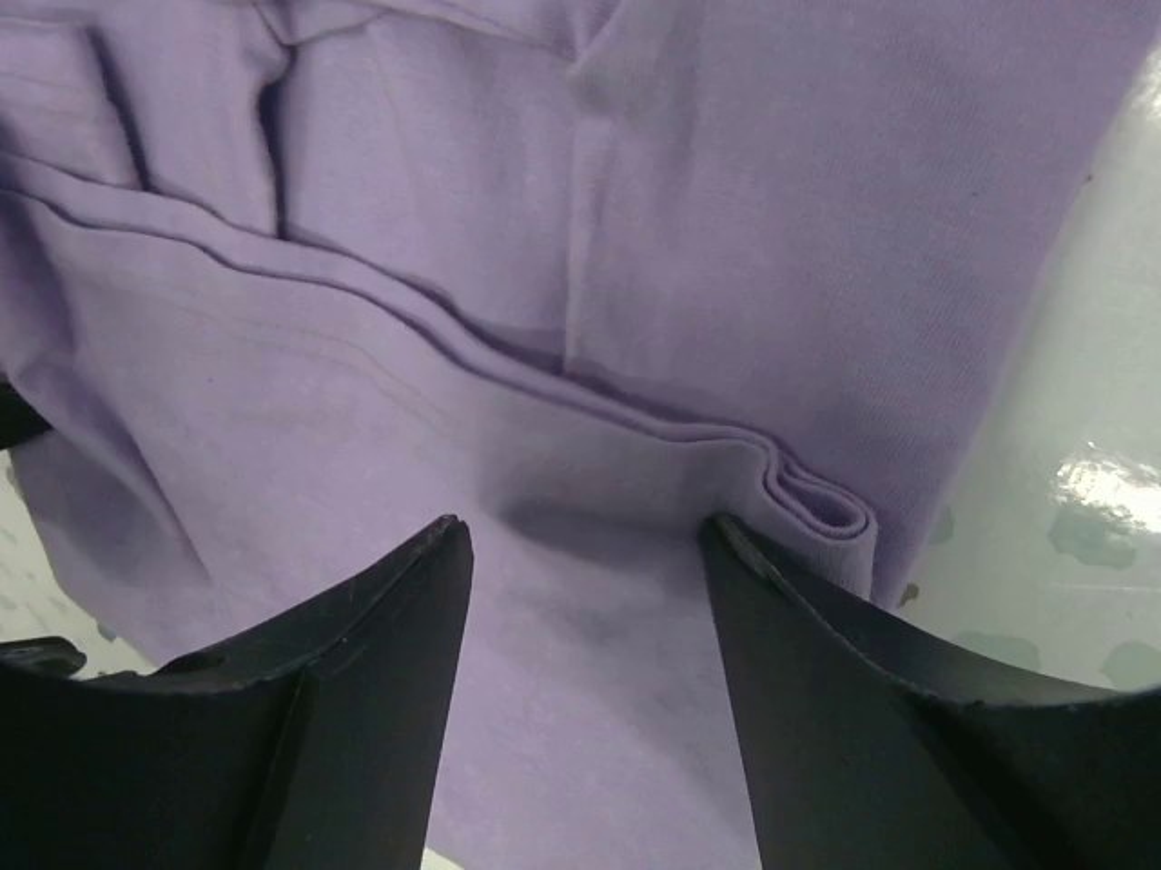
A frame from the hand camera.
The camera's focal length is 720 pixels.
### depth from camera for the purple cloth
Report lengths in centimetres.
16.8

